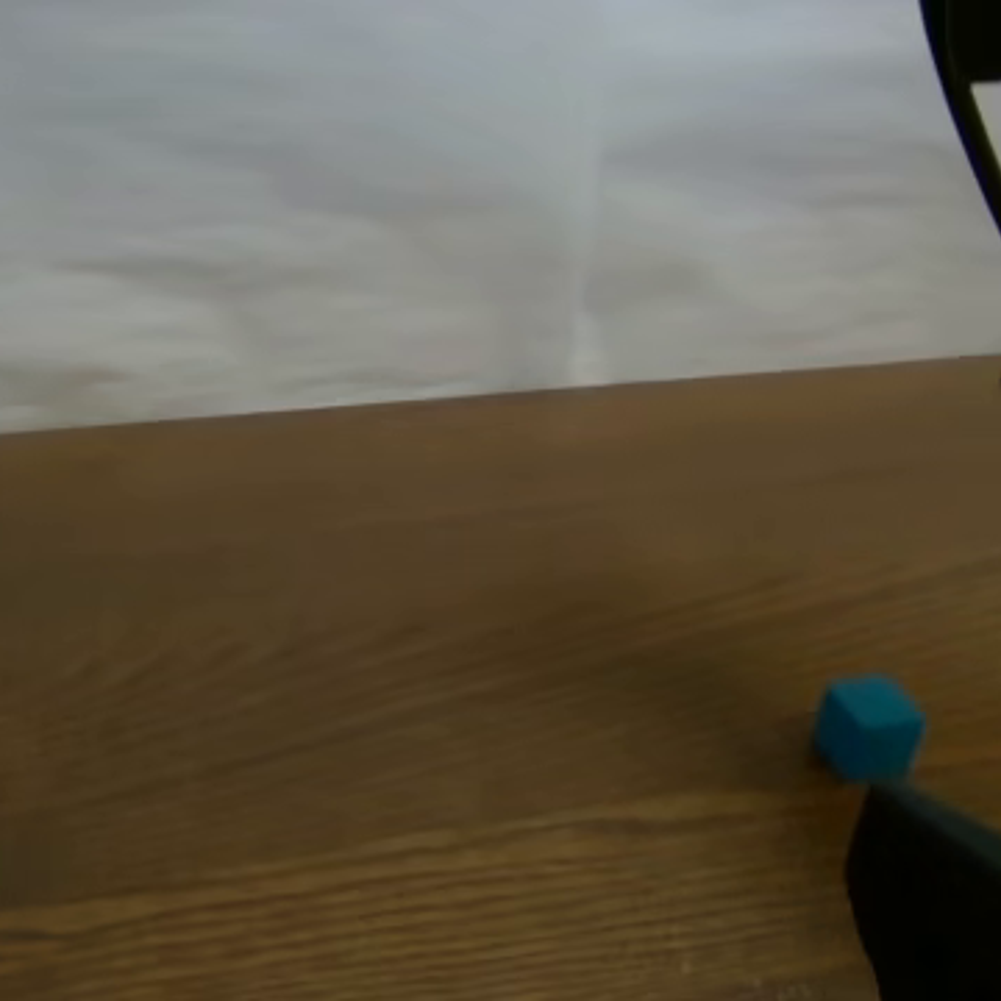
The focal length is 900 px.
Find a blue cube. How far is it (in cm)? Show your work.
Location: (871, 727)
Endpoints: (853, 782), (883, 676)
Size in pixels = √((883 - 853)² + (782 - 676)²) = 110 px
True size ≈ 4.3 cm
Distance = focal length × true size / size in pixels = 900 × 4.3 / 110 = 35.2 cm
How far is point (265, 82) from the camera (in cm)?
54.1
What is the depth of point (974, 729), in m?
0.359
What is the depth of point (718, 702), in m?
0.375
